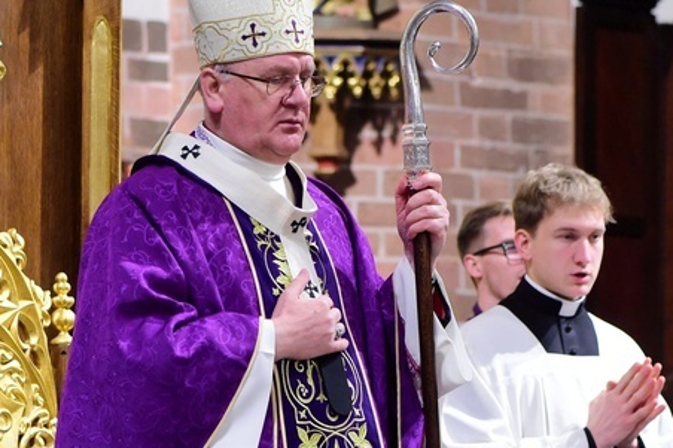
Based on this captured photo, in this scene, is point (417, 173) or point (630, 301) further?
point (630, 301)

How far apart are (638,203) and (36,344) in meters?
6.92

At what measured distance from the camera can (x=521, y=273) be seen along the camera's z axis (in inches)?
392

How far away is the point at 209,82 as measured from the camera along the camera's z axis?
669 centimetres

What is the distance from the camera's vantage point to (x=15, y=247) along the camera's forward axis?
772 cm

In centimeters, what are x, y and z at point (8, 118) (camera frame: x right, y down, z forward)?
(-78, -25, 780)

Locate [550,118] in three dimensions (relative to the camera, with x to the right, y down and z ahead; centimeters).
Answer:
(95, -47, 1462)

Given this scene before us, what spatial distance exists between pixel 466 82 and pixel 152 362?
8100 millimetres

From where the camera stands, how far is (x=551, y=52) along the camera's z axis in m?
14.6

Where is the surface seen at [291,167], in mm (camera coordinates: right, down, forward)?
(-94, -117, 6827)

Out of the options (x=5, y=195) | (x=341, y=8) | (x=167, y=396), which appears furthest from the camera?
(x=341, y=8)

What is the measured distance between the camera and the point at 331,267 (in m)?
6.73

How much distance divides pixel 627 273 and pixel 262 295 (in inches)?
309

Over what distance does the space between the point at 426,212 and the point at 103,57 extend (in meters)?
1.70

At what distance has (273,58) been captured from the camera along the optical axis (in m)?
6.60

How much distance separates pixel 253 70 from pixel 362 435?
2.50 ft

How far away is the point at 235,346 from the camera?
606 centimetres

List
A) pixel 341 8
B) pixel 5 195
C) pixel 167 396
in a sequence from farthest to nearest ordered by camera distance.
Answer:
pixel 341 8, pixel 5 195, pixel 167 396

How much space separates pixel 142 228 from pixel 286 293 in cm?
30

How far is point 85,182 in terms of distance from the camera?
786 cm

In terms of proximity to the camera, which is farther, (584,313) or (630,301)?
(630,301)

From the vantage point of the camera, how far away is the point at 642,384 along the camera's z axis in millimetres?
7753
